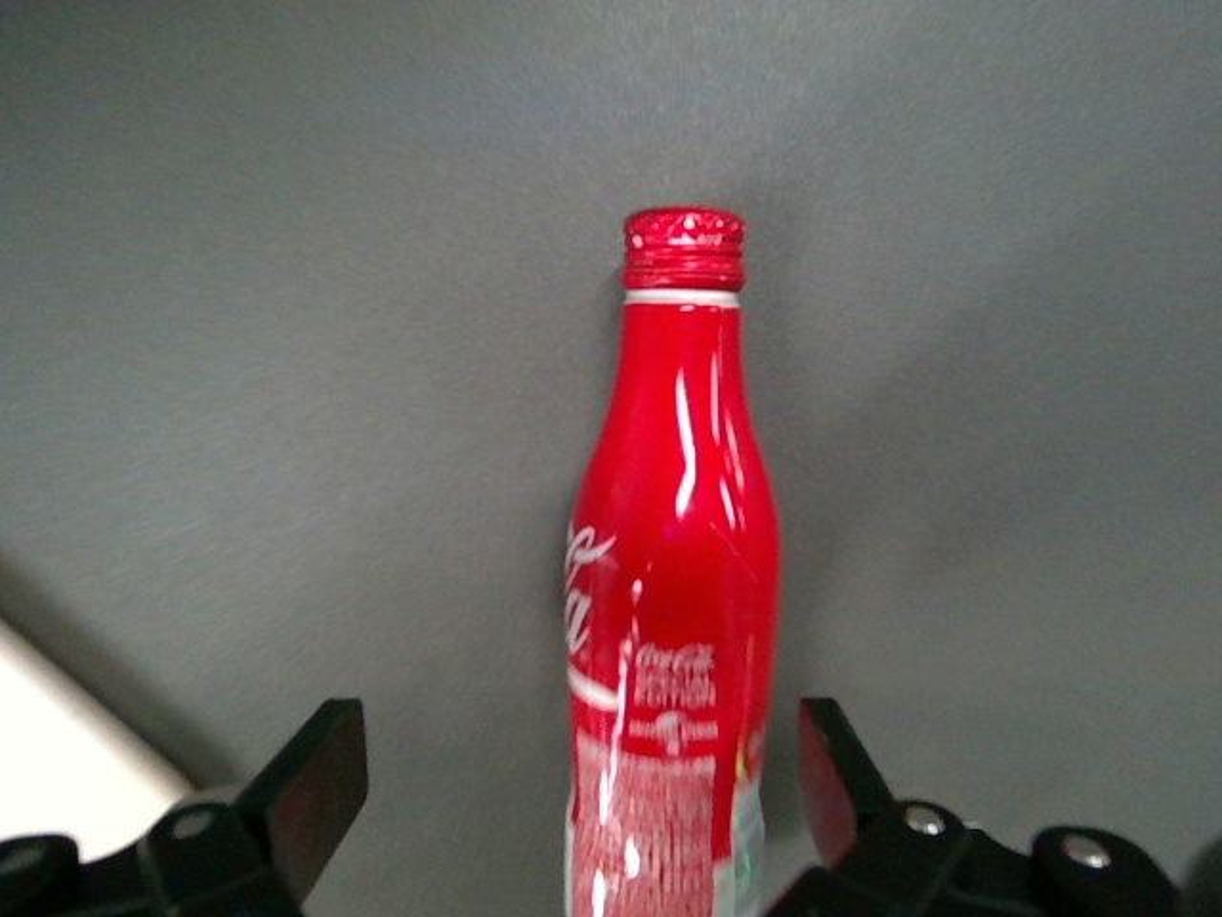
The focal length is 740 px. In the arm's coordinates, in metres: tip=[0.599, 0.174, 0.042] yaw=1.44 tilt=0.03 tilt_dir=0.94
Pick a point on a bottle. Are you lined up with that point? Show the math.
Bottle: at (673, 558)
Going straight down, the gripper lands at: (576, 681)
Offset right in the picture: about 0.022 m
Offset up in the picture: about 0.030 m
Picture right, in the arm's axes = (cos(yaw), sin(yaw)) = (cos(1.44), sin(1.44)) = (0.130, 0.991)
Picture up, in the arm's axes = (-sin(yaw), cos(yaw)) = (-0.991, 0.130)
Move = offset right * picture right + offset up * picture up = 0.022 * (0.130, 0.991) + 0.030 * (-0.991, 0.130) = (-0.027, 0.026) m
Target = tip + move = (0.599, 0.174) + (-0.027, 0.026) = (0.572, 0.200) m
Distance to move = sqrt((-0.027)^2 + 0.026^2) = 0.037 m
Lined up (within 0.02 m)? 0.037 >= 0.02, so no
